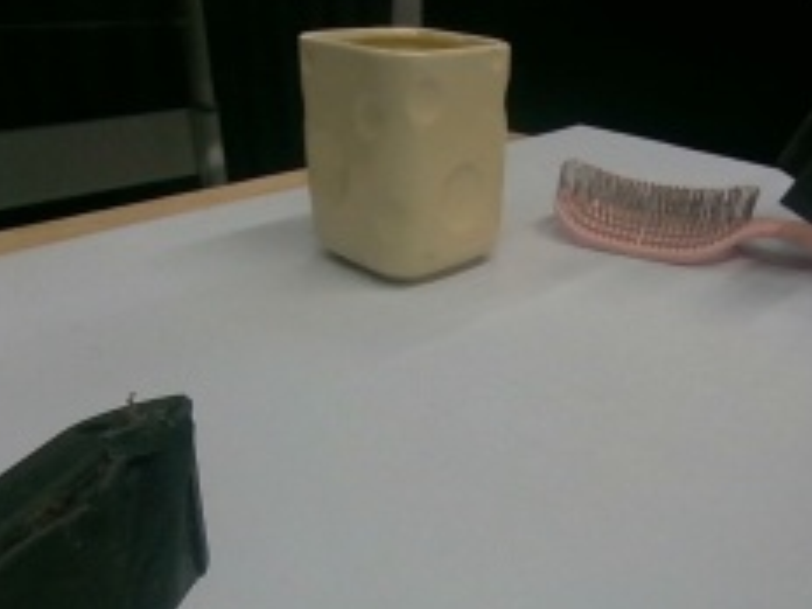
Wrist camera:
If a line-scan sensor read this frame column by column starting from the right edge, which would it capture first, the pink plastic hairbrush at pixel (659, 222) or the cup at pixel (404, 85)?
the pink plastic hairbrush
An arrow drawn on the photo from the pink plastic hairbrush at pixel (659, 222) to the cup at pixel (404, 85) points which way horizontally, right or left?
left
